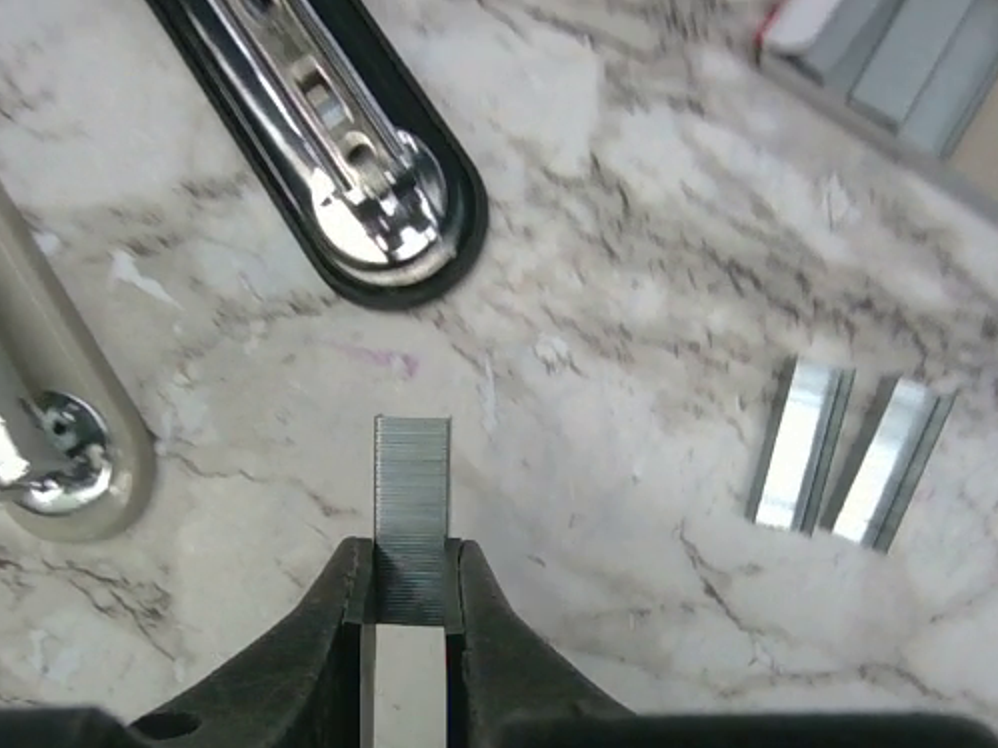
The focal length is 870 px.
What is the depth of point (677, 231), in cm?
19.0
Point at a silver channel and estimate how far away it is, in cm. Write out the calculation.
Position in the image: (913, 409)
Endpoints: (852, 538), (920, 385)
Size in the image = sqrt((920 - 852)**2 + (538 - 385)**2) = 167 px
True size ~ 3.6 cm
Depth = focal length * true size / size in the image = 870 * 3.6 / 167 = 18.8 cm
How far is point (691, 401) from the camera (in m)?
0.191
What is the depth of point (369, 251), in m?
0.185
